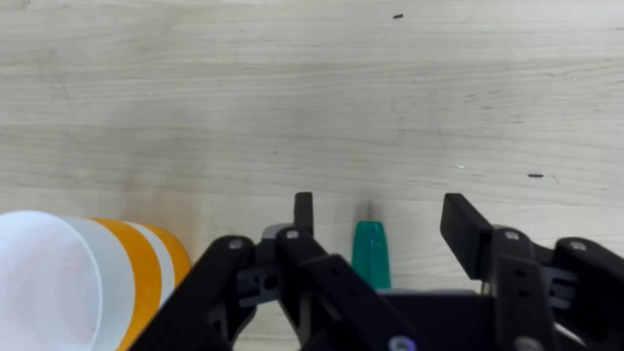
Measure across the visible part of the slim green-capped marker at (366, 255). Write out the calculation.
True size ~ 2.0 cm
Endpoints: (352, 256), (388, 254)
Size in the image = sqrt((388 - 352)**2 + (256 - 254)**2) = 36 px
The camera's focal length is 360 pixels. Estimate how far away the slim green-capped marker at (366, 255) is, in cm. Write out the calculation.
Distance from the camera = focal length * true size / size in the image = 360 * 2.0 / 36 = 20.0 cm
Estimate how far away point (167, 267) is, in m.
0.188
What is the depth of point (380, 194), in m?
0.213
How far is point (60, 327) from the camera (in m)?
0.181
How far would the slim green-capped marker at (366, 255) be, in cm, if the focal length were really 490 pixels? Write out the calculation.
Distance from the camera = focal length * true size / size in the image = 490 * 2.0 / 36 = 27.2 cm
